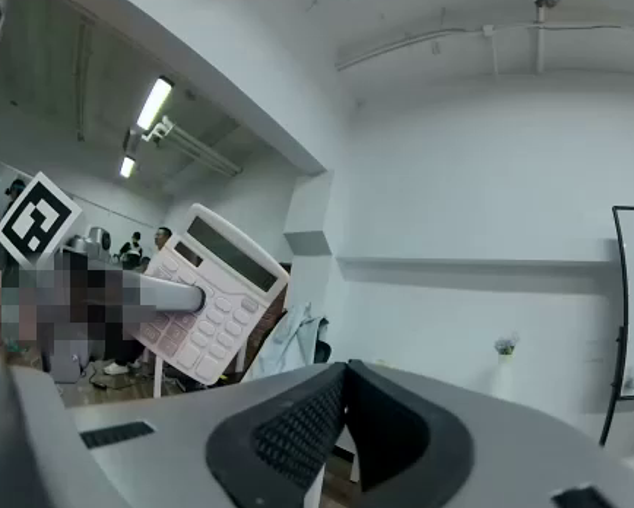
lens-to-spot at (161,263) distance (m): 0.21
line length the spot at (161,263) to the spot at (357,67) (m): 2.32
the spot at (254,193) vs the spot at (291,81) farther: spot at (254,193)
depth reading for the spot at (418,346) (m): 1.21
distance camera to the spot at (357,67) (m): 1.66
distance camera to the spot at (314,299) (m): 1.59
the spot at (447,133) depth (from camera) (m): 1.32
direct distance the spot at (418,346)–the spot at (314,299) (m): 0.78
